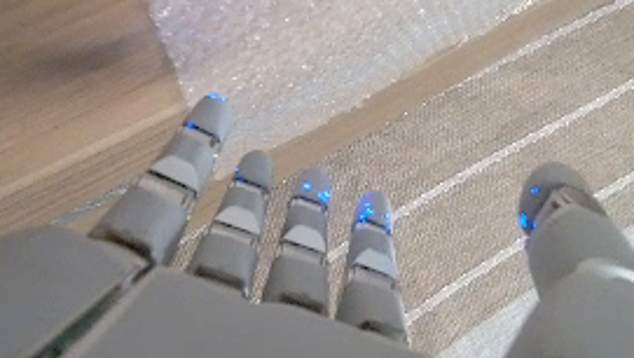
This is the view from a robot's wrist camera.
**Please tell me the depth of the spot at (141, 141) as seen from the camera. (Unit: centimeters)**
28.6 centimeters

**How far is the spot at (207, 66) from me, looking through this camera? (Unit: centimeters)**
24.8 centimeters

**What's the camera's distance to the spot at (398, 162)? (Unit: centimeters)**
66.5 centimeters

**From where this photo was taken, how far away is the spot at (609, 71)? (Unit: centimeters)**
74.3 centimeters

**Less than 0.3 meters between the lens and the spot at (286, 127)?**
No

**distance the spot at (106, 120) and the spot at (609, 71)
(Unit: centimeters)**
73.6 centimeters

